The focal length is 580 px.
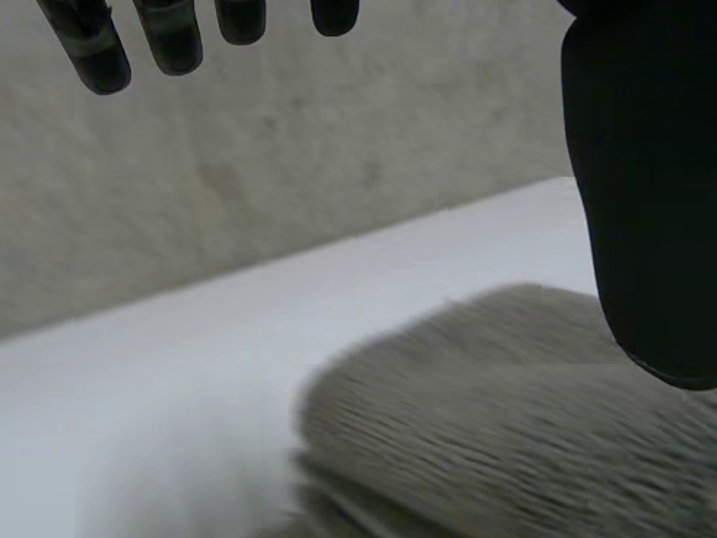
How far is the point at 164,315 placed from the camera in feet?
1.812

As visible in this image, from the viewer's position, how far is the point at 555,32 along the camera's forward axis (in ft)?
2.547

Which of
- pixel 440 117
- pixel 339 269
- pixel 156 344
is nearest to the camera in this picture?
pixel 156 344

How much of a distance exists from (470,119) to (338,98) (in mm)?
191

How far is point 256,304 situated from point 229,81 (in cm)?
24.5

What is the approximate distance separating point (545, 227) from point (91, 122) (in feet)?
1.551

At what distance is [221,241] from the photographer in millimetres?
633

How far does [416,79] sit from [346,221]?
195 mm

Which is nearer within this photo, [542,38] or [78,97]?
[78,97]

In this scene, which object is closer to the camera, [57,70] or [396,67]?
[57,70]

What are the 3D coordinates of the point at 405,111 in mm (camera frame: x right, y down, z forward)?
(57, -193, 700)

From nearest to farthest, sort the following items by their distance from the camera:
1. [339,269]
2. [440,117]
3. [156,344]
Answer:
[156,344]
[339,269]
[440,117]

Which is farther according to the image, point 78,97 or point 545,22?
point 545,22

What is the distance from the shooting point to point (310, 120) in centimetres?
64.8

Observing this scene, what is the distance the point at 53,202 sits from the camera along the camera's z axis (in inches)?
21.65

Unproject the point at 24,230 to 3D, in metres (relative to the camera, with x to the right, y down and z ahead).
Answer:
(-0.320, -0.037, 0.544)

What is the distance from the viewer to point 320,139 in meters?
0.659

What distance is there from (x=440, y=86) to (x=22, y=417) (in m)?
0.568

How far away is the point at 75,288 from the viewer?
1.886 ft

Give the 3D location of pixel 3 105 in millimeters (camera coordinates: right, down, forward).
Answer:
(-325, -149, 515)

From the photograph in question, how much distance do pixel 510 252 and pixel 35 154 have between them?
461 millimetres

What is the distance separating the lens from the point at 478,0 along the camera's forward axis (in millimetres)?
713

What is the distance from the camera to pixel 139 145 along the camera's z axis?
0.574 meters
